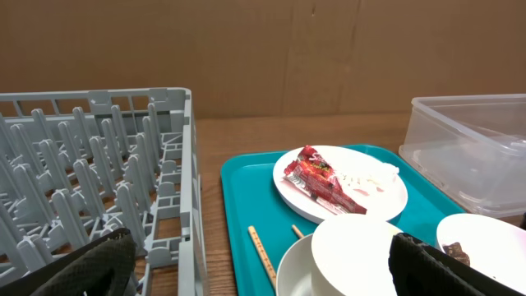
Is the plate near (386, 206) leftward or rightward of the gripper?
Right.
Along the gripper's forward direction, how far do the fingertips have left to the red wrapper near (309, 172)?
About 251mm.
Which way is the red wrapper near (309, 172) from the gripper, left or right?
Right.
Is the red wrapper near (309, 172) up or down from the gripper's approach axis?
Down.
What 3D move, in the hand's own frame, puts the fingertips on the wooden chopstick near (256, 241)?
8mm left, 154mm down, 154mm forward.
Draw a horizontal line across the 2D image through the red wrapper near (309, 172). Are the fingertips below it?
Yes.
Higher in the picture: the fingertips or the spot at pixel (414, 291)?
The fingertips.
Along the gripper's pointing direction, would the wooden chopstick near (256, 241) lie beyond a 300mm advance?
No.
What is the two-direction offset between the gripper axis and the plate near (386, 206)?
163mm right, 152mm down.
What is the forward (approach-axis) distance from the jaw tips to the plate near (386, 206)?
About 213mm.
